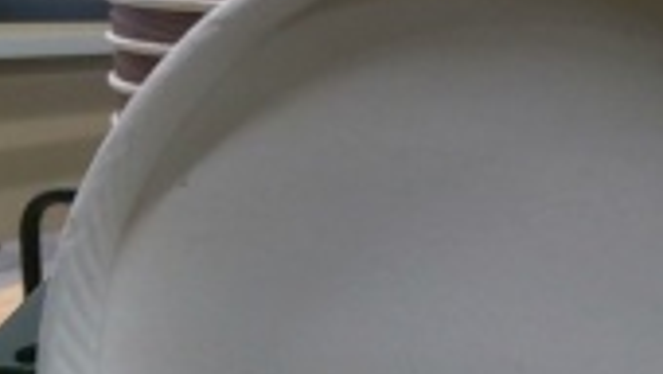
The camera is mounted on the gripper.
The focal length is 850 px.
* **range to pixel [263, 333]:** 0.087 meters
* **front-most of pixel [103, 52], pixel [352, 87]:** pixel [352, 87]
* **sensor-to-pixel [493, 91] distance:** 0.089 meters
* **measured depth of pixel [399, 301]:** 0.087 meters
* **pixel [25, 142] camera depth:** 1.692 meters
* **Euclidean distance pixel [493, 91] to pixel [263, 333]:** 0.035 meters
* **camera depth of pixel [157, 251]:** 0.085 meters
